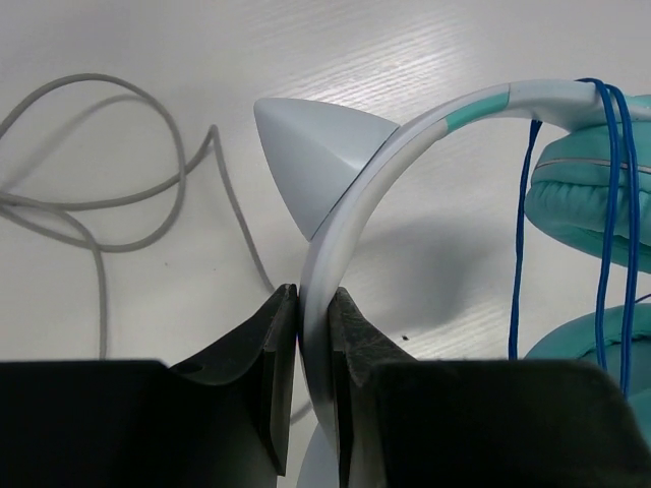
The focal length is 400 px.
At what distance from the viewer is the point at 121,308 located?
10.63 inches

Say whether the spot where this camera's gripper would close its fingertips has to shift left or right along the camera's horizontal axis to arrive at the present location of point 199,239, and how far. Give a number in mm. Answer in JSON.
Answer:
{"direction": "left", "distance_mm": 82}

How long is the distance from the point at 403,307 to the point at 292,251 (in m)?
0.090

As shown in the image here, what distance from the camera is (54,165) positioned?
261 millimetres

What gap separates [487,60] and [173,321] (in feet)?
0.952

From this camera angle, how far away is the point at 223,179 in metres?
0.272

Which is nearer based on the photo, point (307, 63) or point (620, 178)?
point (620, 178)

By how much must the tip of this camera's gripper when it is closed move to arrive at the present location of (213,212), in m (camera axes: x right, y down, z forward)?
(-0.073, -0.041, 0.123)

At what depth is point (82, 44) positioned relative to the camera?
259 millimetres

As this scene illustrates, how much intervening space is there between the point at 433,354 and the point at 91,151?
277 mm

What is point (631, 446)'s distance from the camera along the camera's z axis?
3.0 centimetres

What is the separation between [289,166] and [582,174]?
0.102 m

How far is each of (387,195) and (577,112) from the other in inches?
6.16

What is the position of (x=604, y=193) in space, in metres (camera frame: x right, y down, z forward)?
(0.093, -0.019, 0.133)

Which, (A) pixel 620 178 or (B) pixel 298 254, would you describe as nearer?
(A) pixel 620 178

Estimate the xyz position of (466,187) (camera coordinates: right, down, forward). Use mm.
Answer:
(100, -45, 288)

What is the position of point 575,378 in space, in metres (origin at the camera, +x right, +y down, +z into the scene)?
(0.021, 0.011, 0.033)

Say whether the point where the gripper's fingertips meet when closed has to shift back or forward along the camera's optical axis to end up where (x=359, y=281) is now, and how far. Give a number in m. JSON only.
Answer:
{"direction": "forward", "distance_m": 0.136}

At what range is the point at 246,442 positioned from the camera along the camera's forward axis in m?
0.061

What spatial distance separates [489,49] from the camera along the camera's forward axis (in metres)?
0.284

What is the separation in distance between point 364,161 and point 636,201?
0.287 ft

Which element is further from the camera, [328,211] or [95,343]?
[95,343]

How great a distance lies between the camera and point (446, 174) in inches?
11.28

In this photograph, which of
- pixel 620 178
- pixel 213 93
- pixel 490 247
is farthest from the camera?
pixel 490 247

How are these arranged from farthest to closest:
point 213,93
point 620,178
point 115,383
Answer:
point 213,93 → point 620,178 → point 115,383

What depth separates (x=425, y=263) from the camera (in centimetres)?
28.9

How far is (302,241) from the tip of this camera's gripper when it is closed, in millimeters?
133
